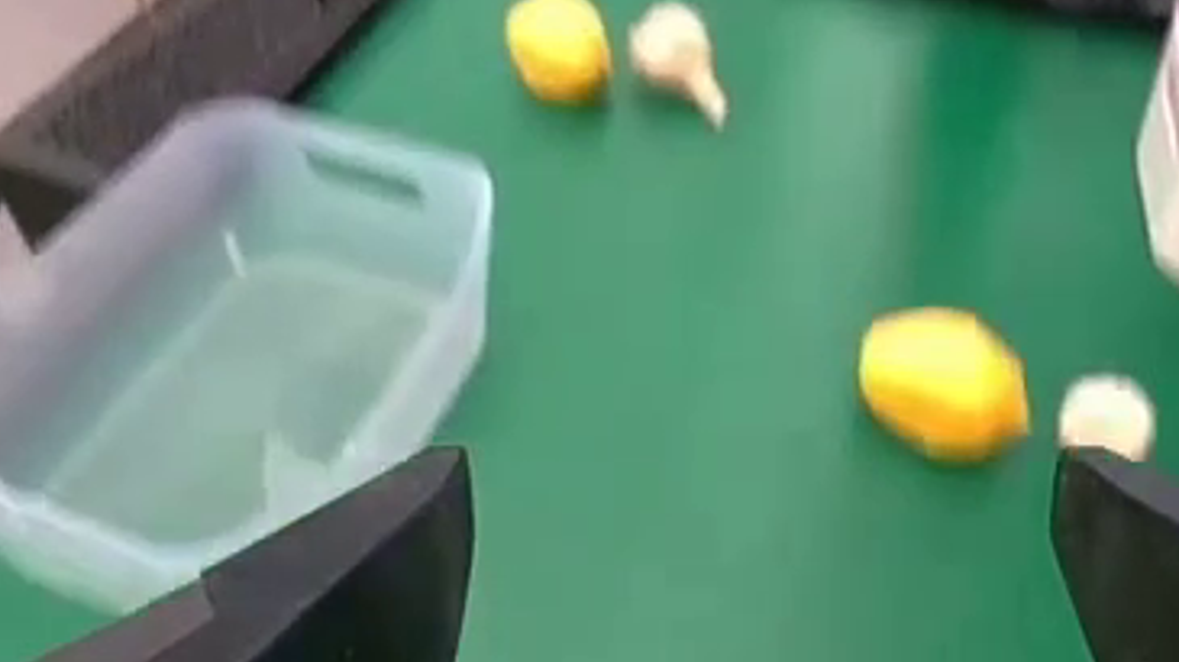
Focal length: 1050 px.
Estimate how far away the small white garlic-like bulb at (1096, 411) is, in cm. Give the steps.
Real span ≈ 3.6 cm
Opposite edges: (1064, 406), (1153, 422)
Span in pixels = sqrt((1153 - 1064)^2 + (422 - 406)^2) = 90 px
Distance = focal length * real span / span in pixels = 1050 * 3.6 / 90 = 42.0 cm
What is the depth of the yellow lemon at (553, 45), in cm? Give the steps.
Real span ≈ 5.6 cm
Opposite edges: (508, 45), (608, 45)
Span in pixels = 608 - 508 = 100 px
Distance = focal length * real span / span in pixels = 1050 * 5.6 / 100 = 58.8 cm
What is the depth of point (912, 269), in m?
0.518
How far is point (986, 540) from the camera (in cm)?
41.2
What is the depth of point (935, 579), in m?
0.399
